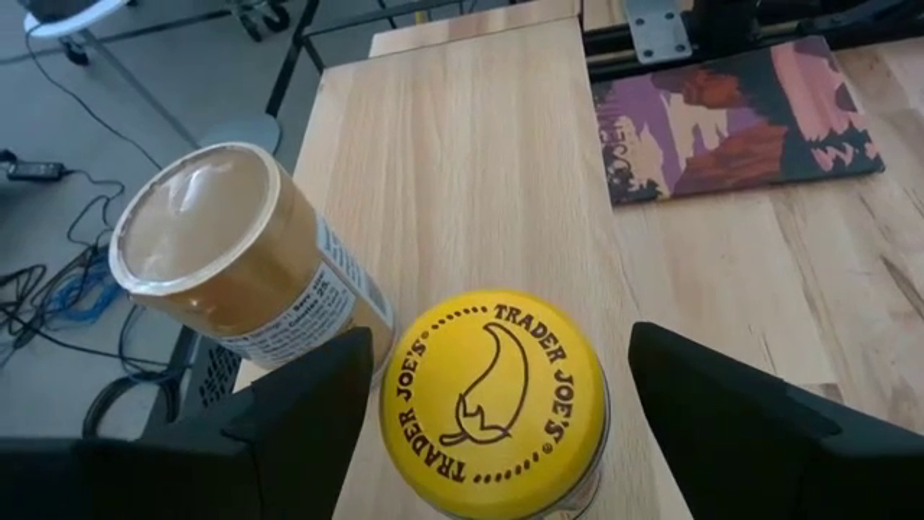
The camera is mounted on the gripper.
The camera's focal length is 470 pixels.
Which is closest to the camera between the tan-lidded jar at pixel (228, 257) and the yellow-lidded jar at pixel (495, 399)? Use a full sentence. Weighing the tan-lidded jar at pixel (228, 257) against the yellow-lidded jar at pixel (495, 399) for camera distance, the nearer is the yellow-lidded jar.
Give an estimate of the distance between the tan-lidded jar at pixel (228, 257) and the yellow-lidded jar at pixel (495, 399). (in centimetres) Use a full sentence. The yellow-lidded jar at pixel (495, 399) lies at a distance from the tan-lidded jar at pixel (228, 257) of about 8.5 cm.
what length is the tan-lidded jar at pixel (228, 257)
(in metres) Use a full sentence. Judging from the image, the tan-lidded jar at pixel (228, 257) is about 0.106 m long.
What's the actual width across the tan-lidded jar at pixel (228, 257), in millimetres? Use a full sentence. A gripper closing on the tan-lidded jar at pixel (228, 257) needs an opening of about 55 mm.
